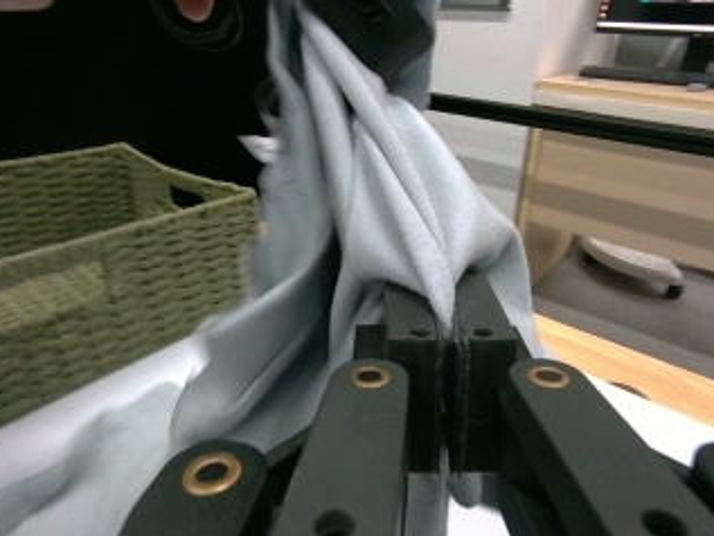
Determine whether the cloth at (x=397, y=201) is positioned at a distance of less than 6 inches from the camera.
yes
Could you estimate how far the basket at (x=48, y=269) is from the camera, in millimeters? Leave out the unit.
352
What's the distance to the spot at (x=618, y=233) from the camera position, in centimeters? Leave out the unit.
133.1
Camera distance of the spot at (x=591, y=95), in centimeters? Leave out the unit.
122.8
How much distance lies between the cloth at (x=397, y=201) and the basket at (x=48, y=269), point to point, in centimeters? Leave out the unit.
33.5
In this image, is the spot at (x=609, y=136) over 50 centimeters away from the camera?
yes
